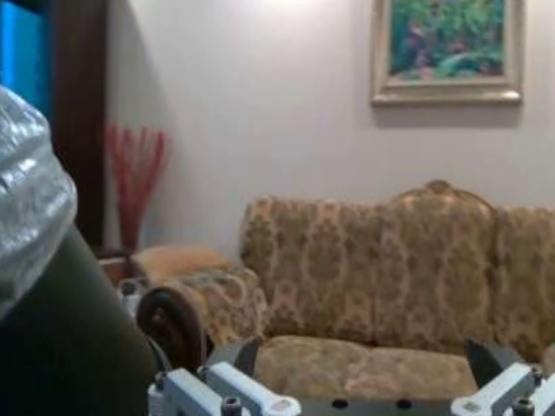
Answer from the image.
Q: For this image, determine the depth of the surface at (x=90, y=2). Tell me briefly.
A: It's 2.97 metres away.
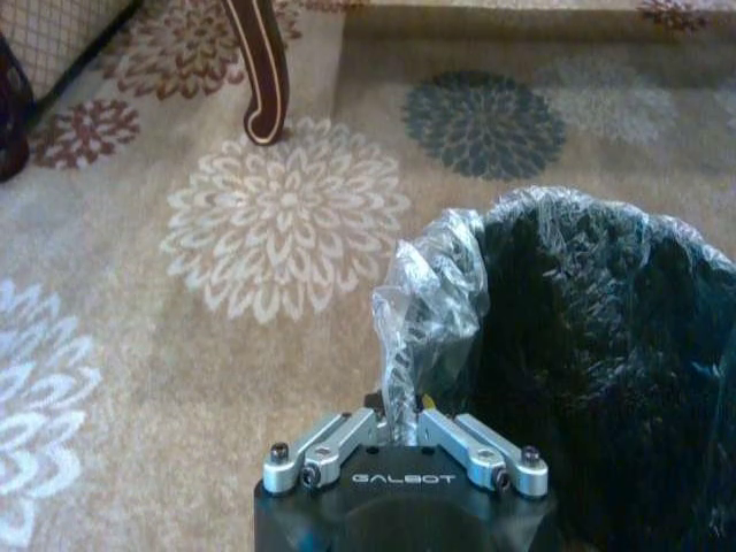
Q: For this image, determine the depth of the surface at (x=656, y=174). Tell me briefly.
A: It's 0.79 metres away.
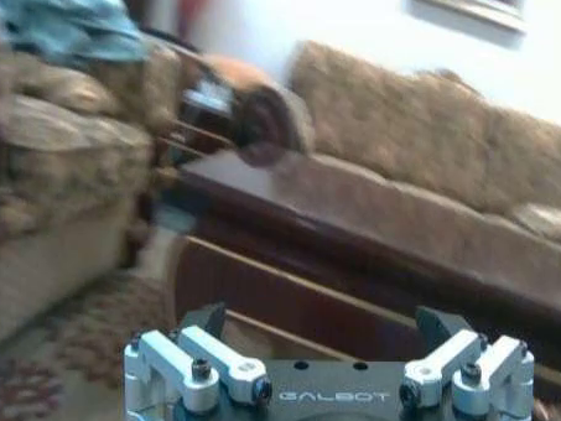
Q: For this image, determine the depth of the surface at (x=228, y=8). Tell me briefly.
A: It's 2.87 metres away.
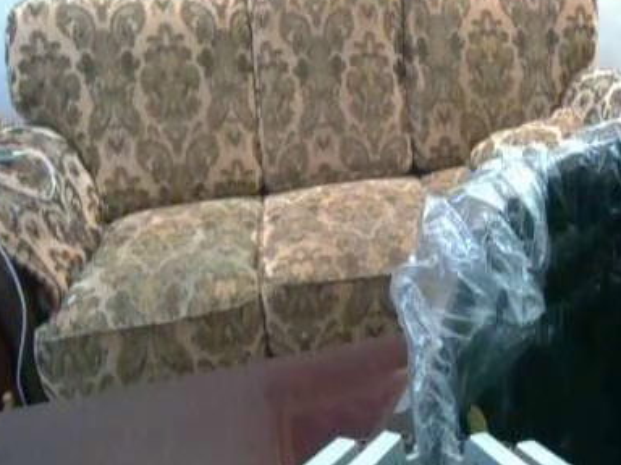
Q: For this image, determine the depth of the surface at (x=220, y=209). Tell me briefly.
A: It's 1.81 metres away.
